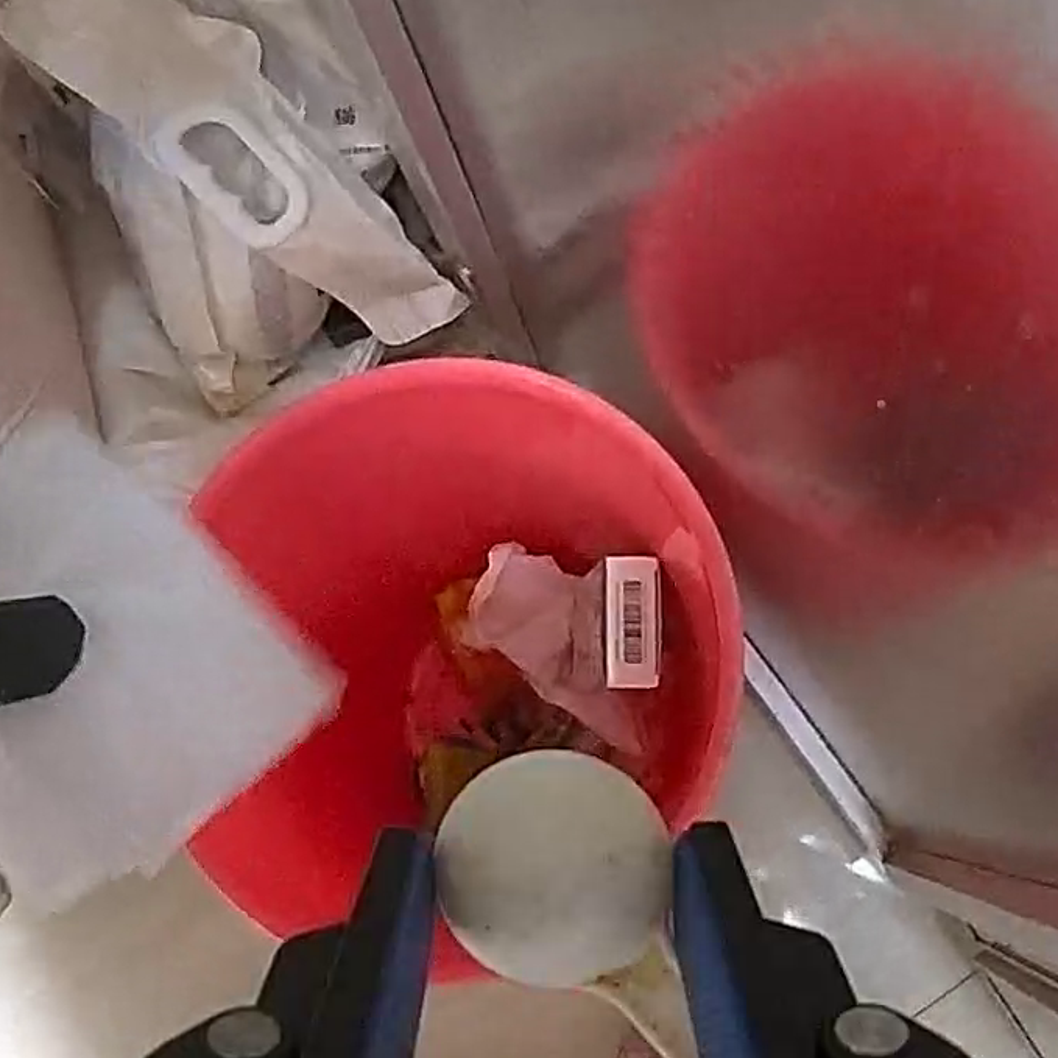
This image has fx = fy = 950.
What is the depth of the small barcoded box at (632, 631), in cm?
40.4
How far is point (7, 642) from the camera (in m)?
0.142
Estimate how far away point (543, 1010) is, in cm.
53.0
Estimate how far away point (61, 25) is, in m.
0.269
